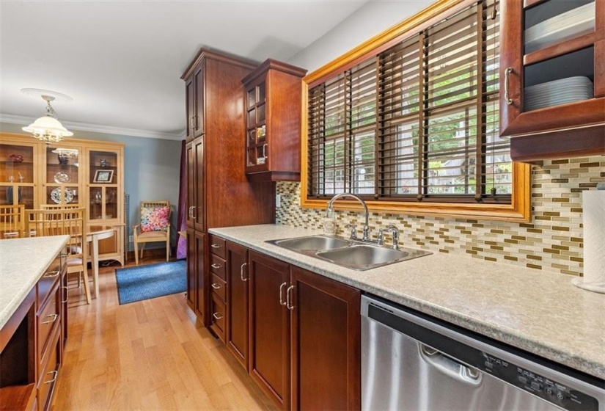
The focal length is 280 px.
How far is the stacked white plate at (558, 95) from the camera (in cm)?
81.8
